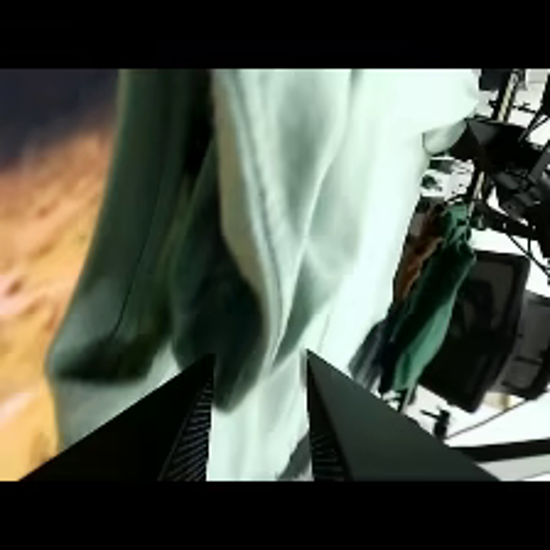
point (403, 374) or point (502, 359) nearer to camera point (403, 374)
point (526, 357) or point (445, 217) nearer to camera point (445, 217)
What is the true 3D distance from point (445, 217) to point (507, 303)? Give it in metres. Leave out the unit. 0.93
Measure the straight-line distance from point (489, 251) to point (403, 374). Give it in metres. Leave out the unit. 0.93
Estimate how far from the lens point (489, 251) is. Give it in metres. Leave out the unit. 1.80
